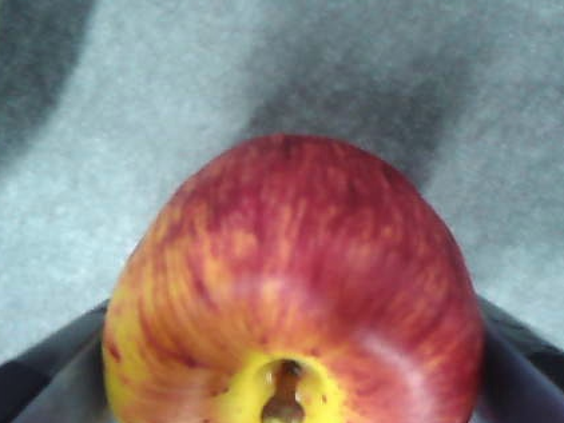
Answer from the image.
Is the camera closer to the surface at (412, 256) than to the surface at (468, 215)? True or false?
true
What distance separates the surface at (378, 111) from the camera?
around 14.7 cm
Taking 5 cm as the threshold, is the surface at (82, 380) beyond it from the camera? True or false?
true
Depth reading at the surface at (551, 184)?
around 14.7 cm
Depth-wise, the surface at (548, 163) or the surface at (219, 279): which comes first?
the surface at (219, 279)
